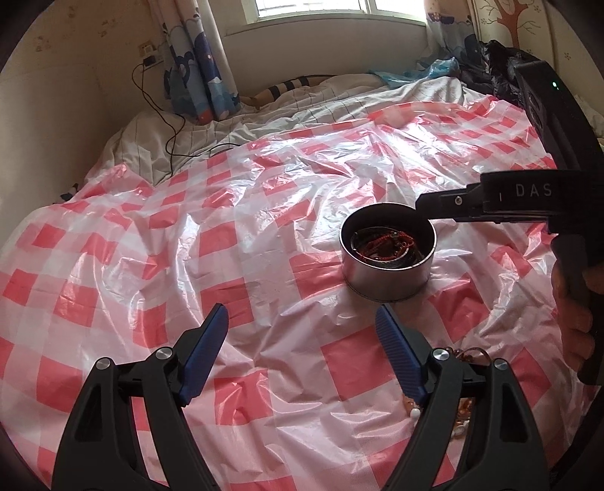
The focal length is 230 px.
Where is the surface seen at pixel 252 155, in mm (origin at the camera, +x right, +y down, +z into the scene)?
(-110, -209, 506)

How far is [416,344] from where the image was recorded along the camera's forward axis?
8.1cm

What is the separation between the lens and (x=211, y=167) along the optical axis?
0.519 meters

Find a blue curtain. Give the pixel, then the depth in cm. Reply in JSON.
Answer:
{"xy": [203, 75], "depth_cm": 61.1}

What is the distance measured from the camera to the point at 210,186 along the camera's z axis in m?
0.434

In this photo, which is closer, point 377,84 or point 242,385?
point 242,385

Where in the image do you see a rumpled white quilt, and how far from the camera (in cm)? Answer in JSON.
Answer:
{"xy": [286, 113], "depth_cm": 70.1}

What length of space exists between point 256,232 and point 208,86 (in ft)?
2.277

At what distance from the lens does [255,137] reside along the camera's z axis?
25.47 inches

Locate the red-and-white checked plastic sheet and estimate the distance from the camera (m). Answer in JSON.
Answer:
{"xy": [226, 212], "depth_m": 0.353}

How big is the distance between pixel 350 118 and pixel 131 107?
924 millimetres

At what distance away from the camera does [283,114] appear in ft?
2.301

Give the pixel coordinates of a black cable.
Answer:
(166, 125)

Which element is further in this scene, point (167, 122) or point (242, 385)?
point (167, 122)

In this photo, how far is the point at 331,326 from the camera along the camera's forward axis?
0.657ft

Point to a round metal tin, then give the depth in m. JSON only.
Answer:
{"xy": [389, 279], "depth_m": 0.188}

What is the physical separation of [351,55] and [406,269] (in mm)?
1152

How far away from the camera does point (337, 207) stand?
12.65 inches

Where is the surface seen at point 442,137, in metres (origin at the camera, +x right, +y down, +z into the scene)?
(0.339, -0.257, 0.433)

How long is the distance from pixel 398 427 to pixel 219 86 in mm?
968

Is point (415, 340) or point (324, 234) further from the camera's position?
point (324, 234)

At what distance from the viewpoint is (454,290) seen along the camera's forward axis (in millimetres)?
189
